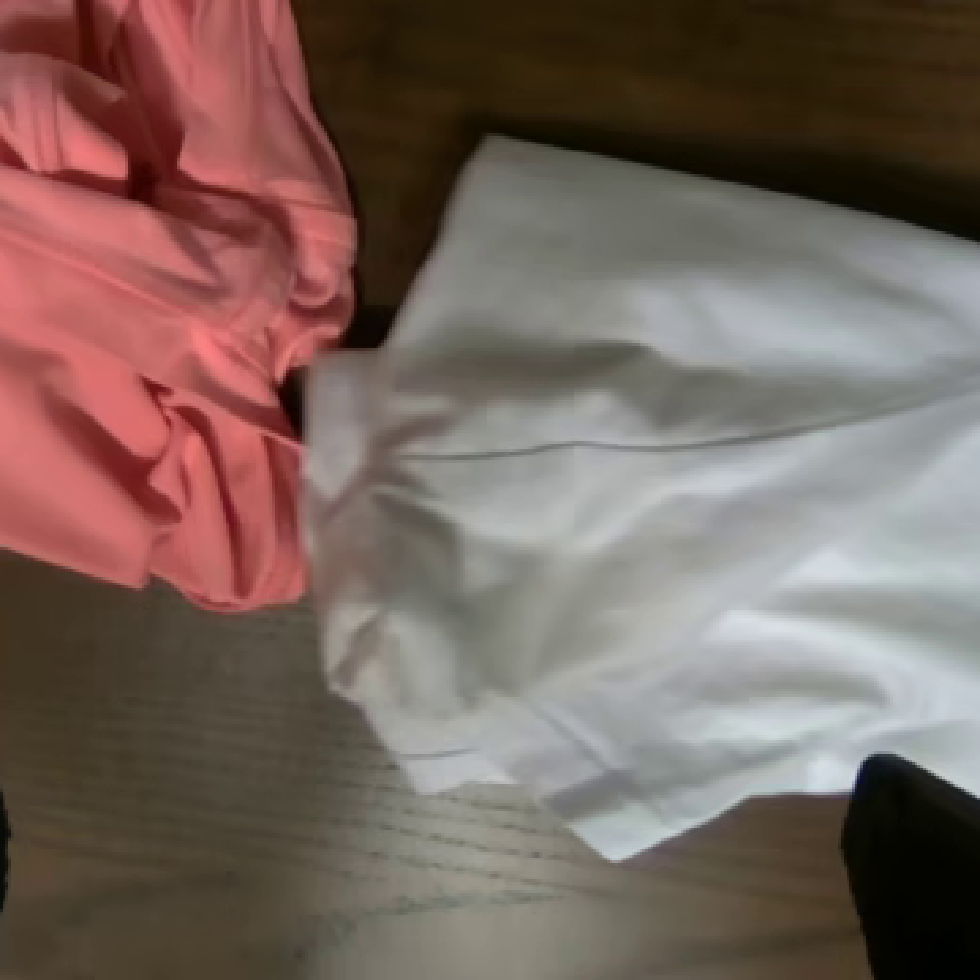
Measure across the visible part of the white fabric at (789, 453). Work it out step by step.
Physical size ≈ 16.6 cm
Endpoints: (789, 197), (789, 790)
Size in pixels = 790 − 197 = 593 px
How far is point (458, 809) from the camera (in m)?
0.29
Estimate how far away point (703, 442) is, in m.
0.21
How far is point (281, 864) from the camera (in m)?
0.29
